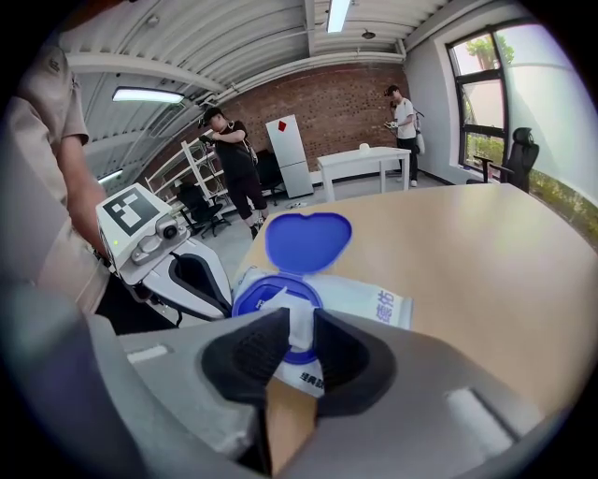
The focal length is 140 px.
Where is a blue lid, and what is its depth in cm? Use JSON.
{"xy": [302, 245], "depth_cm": 16.0}
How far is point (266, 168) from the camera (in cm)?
279.2
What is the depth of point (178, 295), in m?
0.120
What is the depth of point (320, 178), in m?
3.173
